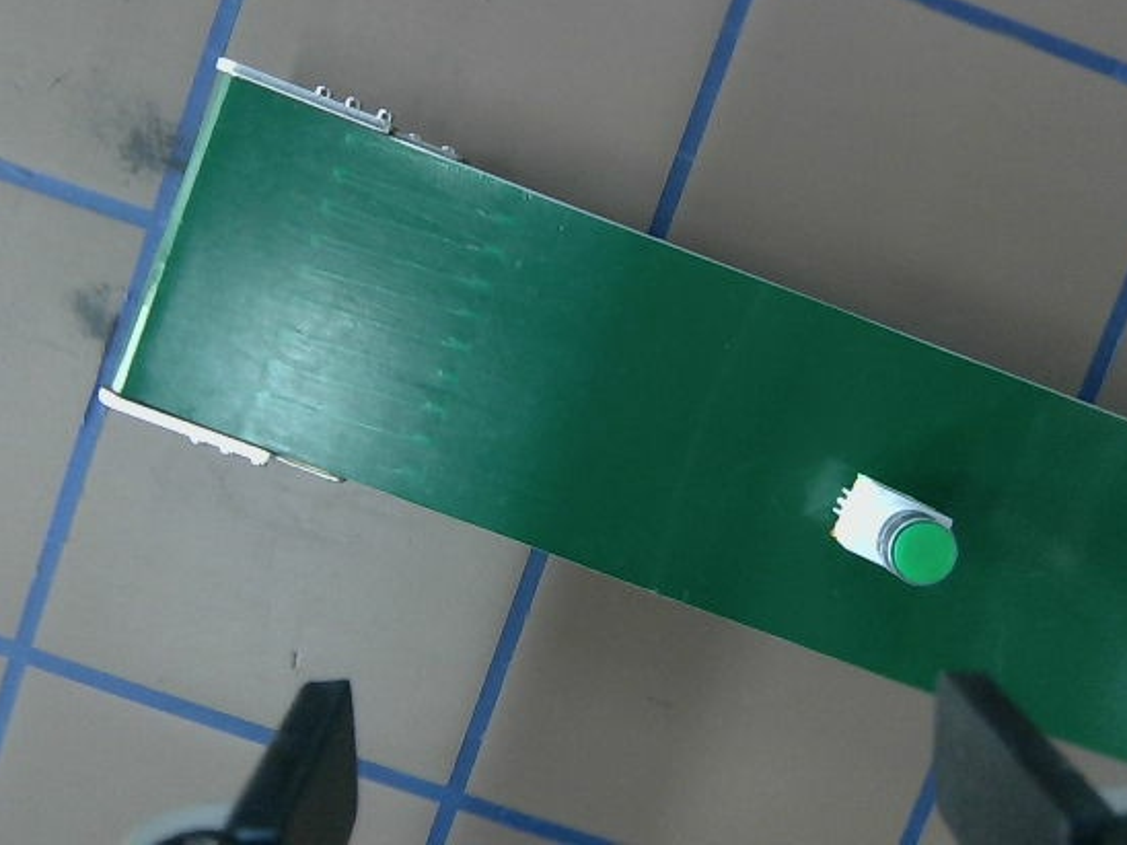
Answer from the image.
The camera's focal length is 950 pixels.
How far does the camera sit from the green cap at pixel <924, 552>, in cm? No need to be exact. approx. 37 centimetres
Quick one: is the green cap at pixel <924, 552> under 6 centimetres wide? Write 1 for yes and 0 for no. 1
